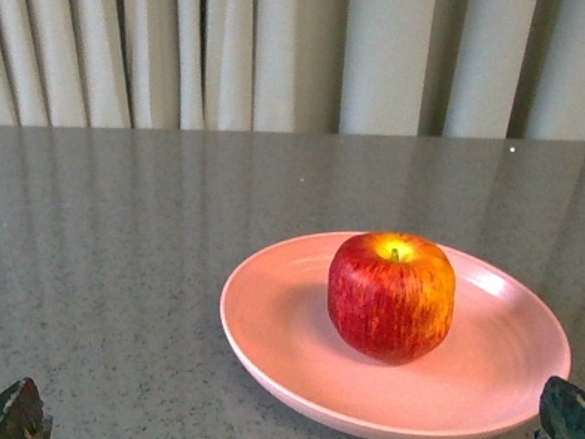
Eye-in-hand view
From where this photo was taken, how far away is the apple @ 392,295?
0.310m or so.
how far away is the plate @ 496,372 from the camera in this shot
Approximately 0.336m.
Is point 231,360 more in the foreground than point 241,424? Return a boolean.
false
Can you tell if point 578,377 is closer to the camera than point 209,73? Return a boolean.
true
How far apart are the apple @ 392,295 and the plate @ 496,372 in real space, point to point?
I'd say 0.081m.
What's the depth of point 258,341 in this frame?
That's 0.341m.
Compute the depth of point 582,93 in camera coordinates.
Looks like 0.732m.
